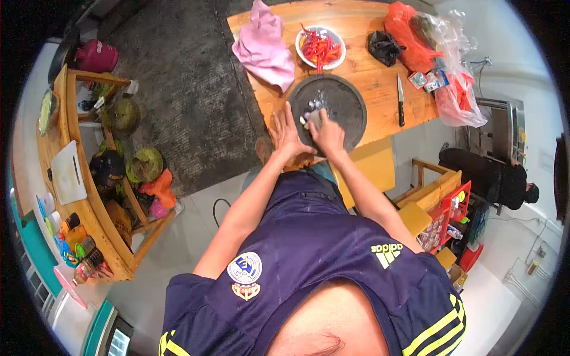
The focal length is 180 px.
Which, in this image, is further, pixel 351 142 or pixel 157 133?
pixel 157 133

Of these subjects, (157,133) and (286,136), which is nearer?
(286,136)

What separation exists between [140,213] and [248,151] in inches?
37.05

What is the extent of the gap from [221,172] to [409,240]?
1.24 meters

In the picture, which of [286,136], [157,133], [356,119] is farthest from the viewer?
[157,133]

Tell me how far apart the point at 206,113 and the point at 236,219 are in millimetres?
1064

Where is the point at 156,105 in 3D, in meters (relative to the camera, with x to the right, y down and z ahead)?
(-0.973, -0.541, 0.996)

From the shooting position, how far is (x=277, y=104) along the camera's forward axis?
52.0cm

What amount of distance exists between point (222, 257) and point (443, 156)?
2.33 meters

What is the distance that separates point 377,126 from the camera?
59.3 cm

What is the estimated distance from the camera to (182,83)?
101.2cm

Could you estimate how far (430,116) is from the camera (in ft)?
2.01

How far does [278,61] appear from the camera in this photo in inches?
18.14

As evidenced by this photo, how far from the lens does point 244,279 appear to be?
0.550 ft

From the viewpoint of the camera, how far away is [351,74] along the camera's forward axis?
51.7 cm

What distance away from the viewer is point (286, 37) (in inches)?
17.94

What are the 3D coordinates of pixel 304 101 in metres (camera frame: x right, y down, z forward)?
(0.045, -0.229, 0.503)

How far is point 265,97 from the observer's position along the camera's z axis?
1.668ft

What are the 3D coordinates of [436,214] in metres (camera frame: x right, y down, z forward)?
(1.023, 0.249, 0.937)

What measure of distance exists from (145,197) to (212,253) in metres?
1.29

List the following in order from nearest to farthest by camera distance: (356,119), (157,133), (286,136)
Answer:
(286,136)
(356,119)
(157,133)

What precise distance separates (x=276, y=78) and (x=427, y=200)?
119.0 centimetres
